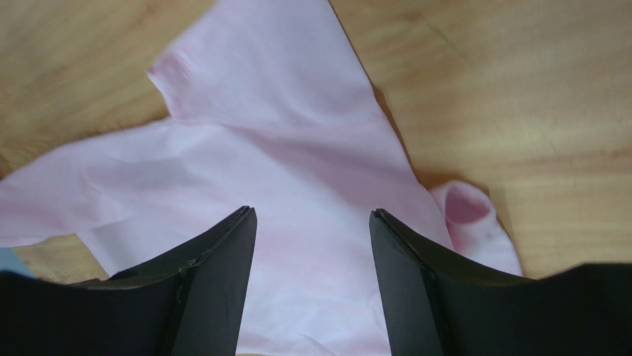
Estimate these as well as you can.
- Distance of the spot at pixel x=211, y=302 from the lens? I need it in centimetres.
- ~8.8 cm
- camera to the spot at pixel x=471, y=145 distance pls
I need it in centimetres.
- ~20.8 cm
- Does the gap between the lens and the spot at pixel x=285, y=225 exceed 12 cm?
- Yes
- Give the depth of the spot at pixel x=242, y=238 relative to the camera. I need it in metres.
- ~0.125 m
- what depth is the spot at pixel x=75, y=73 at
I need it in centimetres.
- ~31.9 cm
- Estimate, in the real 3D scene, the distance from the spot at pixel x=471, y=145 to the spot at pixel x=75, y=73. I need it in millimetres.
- ~371 mm
